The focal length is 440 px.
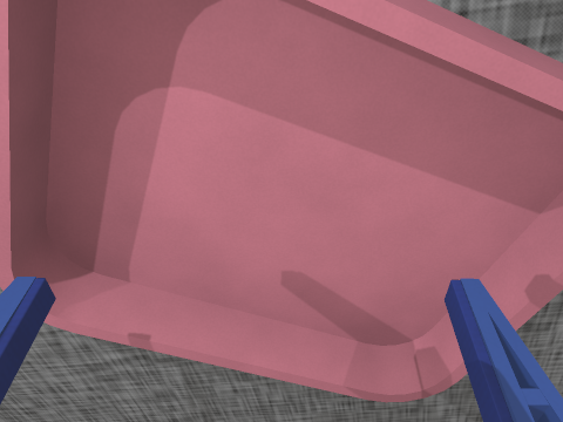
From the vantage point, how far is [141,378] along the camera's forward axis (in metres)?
0.224

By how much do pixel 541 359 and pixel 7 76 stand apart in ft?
0.752

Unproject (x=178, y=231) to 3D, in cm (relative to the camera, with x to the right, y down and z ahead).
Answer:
(-3.6, 0.7, 15.8)

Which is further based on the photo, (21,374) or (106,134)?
(21,374)

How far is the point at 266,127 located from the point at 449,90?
0.172 feet

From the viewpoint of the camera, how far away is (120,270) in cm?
17.2

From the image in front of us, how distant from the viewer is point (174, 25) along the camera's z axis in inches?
4.51

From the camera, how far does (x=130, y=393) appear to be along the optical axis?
0.765 ft

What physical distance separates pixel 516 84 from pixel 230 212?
0.093 meters

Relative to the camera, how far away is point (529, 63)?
3.74 inches

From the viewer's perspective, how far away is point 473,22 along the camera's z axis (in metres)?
0.111

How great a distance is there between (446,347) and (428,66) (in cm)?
11.1

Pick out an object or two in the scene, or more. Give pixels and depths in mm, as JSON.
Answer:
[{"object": "tray", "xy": [296, 178], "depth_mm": 142}]

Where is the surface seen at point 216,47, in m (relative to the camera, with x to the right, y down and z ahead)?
(-0.017, -0.043, 0.117)

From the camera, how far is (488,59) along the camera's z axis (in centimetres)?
9.3

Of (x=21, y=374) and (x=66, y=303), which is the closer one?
(x=66, y=303)

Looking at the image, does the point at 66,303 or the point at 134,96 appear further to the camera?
the point at 66,303

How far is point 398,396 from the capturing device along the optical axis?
177mm
